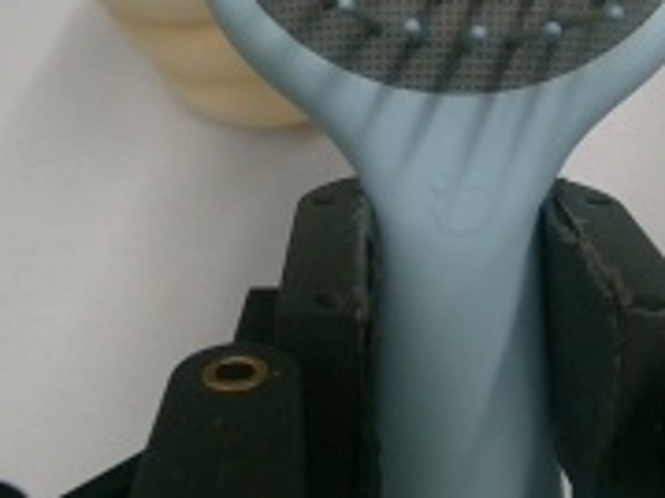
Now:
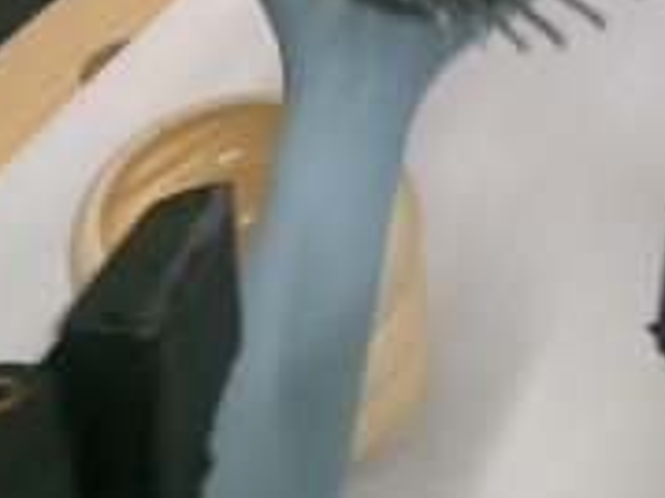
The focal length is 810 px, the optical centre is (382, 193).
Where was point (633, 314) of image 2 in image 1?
out of view
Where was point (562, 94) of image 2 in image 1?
out of view
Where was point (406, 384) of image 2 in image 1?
hidden
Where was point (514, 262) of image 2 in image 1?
out of view
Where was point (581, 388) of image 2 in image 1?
out of view
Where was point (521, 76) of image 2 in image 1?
out of view
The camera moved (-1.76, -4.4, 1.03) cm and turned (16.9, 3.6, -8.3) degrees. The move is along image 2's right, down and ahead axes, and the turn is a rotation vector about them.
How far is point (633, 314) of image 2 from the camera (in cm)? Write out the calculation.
Match in image 1: out of view, so can't triangulate
Estimated depth ≈ 30.8 cm
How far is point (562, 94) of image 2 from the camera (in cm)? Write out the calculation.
Match in image 1: out of view, so can't triangulate
Estimated depth ≈ 38.8 cm
